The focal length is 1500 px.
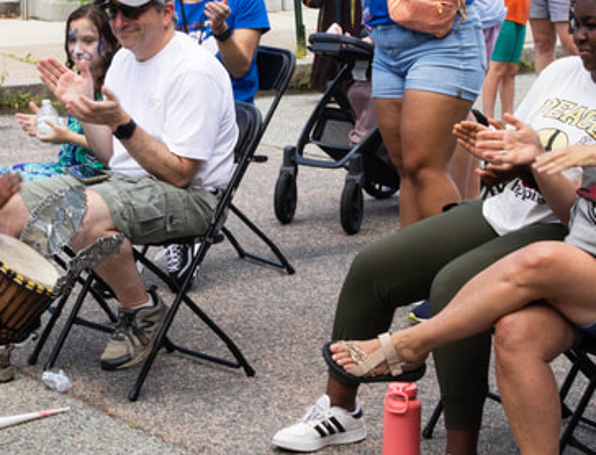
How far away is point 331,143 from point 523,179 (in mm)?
3113

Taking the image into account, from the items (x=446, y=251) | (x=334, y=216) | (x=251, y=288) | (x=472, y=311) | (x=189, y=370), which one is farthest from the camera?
(x=334, y=216)

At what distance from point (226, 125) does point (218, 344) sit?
794mm

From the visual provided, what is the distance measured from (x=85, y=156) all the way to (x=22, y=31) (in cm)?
793

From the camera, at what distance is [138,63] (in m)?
5.15

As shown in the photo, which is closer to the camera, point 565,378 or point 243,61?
point 565,378

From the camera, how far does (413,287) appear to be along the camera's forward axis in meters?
4.38

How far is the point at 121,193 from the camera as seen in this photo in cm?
490

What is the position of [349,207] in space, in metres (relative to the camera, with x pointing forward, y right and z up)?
(6.94, 0.24, 0.09)

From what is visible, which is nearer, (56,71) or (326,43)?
(56,71)

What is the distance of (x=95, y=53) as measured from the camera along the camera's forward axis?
18.5ft

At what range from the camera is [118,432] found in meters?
4.61

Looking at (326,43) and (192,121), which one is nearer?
(192,121)

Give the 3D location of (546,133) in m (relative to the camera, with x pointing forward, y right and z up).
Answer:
(4.26, 0.71, 0.27)

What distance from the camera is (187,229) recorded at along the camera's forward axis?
16.4 ft

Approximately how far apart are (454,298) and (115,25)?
1.78 meters

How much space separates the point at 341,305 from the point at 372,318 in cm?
11

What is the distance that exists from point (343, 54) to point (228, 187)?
2.25m

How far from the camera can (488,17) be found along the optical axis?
669 centimetres

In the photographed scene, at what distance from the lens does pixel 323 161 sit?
278 inches

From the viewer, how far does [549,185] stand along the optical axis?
4049 millimetres

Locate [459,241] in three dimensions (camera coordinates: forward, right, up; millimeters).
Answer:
(4366, 471, -42)

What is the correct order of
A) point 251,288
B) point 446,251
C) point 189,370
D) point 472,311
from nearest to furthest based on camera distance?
1. point 472,311
2. point 446,251
3. point 189,370
4. point 251,288
